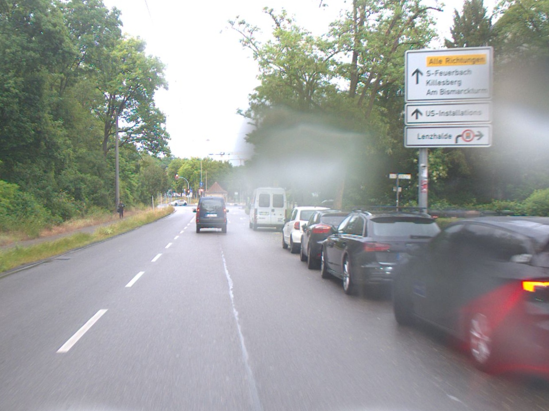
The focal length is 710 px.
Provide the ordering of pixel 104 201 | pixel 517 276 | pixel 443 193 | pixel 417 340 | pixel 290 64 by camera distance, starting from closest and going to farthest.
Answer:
pixel 517 276
pixel 417 340
pixel 290 64
pixel 443 193
pixel 104 201

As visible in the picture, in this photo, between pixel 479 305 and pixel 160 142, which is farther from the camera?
pixel 160 142

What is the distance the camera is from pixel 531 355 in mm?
7584

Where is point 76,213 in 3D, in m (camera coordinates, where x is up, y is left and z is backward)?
(-0.56, 15.03, -53.55)

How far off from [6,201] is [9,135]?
536 centimetres

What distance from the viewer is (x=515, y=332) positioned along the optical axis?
642 centimetres

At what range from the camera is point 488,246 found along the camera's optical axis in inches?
250

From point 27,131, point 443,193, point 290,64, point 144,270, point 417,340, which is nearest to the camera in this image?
point 417,340

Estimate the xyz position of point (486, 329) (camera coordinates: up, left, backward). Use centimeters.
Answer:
(-113, -203, -702)

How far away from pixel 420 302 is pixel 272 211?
3292 cm

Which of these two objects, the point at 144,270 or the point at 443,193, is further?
the point at 443,193

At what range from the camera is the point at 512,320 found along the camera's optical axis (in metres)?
6.24

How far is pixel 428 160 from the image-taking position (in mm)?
37358

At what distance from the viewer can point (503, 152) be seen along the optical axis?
37046 millimetres

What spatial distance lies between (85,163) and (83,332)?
6482cm

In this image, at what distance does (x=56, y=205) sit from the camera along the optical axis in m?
50.3

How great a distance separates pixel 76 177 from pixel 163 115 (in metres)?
17.4

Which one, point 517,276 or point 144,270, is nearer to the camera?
point 517,276

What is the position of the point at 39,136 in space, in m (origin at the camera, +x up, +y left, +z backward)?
(4.15, 14.85, -44.28)

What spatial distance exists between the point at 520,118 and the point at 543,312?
3319 cm

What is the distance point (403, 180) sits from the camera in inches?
1532

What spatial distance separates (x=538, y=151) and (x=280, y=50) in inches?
653

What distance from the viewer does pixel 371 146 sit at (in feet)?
115
